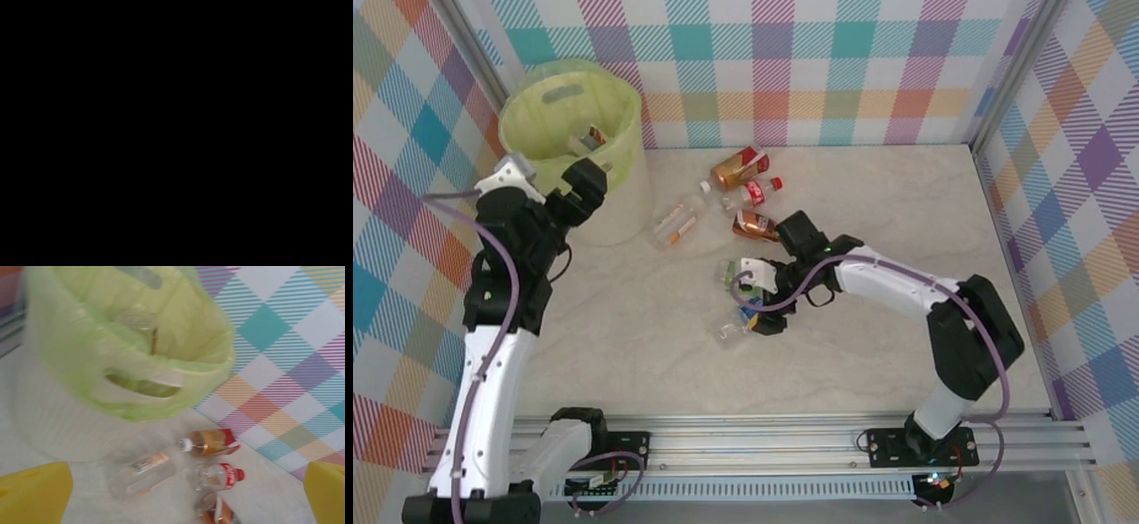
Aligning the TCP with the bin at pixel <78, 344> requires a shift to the left.
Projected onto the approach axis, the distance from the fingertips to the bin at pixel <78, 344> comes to 12.7 cm.
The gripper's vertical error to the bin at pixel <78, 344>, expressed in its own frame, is 1.8 cm up.
